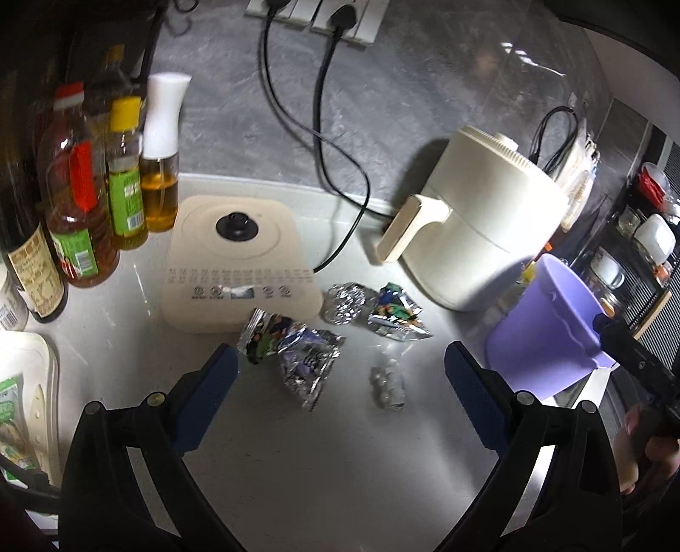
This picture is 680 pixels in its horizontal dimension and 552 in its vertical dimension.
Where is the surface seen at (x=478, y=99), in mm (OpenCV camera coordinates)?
(261, -325, 357)

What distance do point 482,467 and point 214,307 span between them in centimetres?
34.0

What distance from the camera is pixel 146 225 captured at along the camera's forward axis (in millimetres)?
271

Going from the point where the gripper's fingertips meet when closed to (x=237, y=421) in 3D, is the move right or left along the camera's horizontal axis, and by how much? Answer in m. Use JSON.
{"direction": "left", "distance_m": 0.085}

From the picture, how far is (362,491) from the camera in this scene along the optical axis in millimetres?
165

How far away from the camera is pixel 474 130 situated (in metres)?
0.298

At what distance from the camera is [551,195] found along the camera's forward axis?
24.9 centimetres

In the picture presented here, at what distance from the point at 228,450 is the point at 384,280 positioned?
0.309 meters

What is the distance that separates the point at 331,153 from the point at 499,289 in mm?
343

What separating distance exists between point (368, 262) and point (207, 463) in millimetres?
346

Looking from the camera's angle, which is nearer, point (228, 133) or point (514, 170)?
point (514, 170)

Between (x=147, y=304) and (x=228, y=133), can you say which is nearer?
(x=147, y=304)

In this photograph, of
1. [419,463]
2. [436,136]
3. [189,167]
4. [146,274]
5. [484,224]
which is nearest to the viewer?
[419,463]

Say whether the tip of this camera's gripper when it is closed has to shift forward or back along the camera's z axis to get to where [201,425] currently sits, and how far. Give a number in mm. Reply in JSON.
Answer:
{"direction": "back", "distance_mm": 61}

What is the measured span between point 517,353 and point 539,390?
68 millimetres

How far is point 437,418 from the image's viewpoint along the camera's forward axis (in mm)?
243

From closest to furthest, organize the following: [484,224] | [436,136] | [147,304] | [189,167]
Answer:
[147,304] < [484,224] < [189,167] < [436,136]

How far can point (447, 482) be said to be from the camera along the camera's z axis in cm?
18.4

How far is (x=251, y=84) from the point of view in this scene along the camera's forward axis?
0.268m

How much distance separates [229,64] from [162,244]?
0.833 ft

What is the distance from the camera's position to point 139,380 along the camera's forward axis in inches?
6.50

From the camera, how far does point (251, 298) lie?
24.8 cm

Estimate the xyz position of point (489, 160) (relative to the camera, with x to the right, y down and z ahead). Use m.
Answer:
(0.194, -0.145, 0.275)

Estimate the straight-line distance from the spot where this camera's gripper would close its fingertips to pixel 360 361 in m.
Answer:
0.154

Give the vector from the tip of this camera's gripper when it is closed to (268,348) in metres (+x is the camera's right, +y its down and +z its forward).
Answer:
(-0.057, 0.026, 0.069)

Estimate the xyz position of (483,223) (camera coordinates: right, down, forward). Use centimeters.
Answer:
(18.8, -6.4, 30.0)

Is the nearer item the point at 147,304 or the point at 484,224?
the point at 147,304
